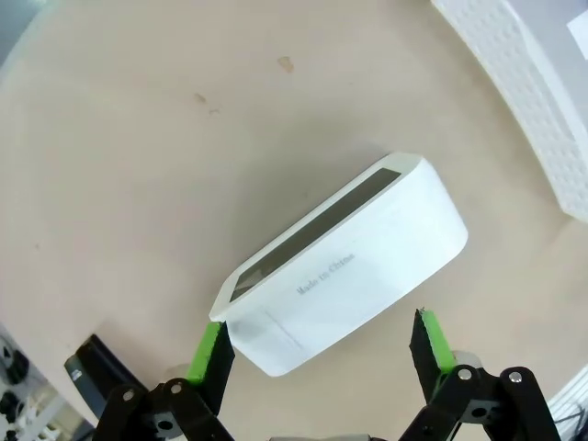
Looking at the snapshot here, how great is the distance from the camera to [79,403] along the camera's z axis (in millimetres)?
259

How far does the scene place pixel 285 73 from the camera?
0.196m

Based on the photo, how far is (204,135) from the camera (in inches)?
8.05

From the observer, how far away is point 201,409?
0.085m

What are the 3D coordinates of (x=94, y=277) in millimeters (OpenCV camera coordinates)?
(-157, 41, 227)

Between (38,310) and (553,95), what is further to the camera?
(38,310)

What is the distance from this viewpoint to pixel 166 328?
0.766 feet

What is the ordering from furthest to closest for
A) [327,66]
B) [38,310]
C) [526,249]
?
[38,310], [526,249], [327,66]

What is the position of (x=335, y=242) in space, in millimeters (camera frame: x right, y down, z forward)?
(18, 7, 146)

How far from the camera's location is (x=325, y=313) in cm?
15.3

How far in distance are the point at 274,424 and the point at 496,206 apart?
0.821 ft

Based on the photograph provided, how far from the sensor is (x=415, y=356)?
0.417ft

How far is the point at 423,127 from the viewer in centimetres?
20.0

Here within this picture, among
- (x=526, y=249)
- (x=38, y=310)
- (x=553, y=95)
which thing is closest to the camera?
(x=553, y=95)

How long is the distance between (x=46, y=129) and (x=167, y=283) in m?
0.160

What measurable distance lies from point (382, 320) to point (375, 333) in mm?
12

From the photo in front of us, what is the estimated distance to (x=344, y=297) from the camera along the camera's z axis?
15.1cm

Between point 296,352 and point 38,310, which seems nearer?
point 296,352

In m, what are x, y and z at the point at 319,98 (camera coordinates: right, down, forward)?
(0.016, -0.080, 0.199)

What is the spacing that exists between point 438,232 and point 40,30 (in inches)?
13.06

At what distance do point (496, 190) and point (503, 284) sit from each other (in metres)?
0.074

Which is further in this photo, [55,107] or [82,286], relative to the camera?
[82,286]

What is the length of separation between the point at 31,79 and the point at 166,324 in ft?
0.771
